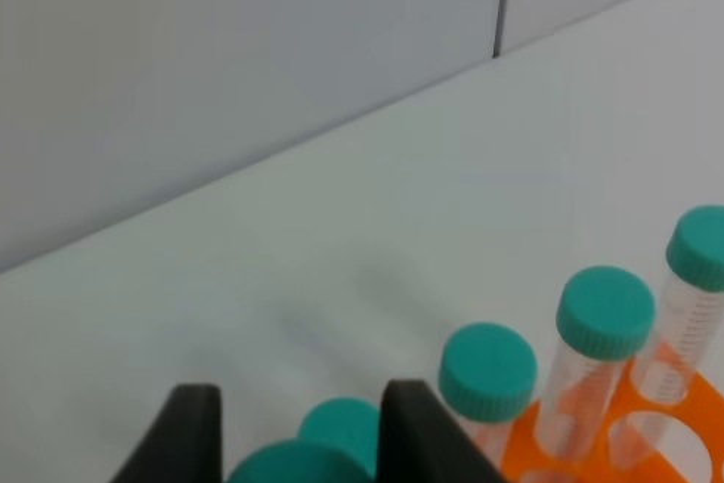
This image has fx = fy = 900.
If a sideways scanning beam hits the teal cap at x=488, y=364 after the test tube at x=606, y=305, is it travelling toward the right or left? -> Left
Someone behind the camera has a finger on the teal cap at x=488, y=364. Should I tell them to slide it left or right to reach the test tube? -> Right
